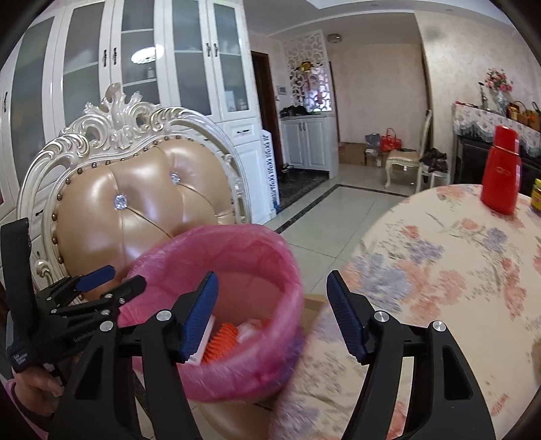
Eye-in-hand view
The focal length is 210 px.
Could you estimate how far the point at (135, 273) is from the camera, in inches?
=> Around 9.6 in.
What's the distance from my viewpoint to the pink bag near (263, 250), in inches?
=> Around 11.5 in.
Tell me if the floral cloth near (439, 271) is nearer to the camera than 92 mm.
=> No.
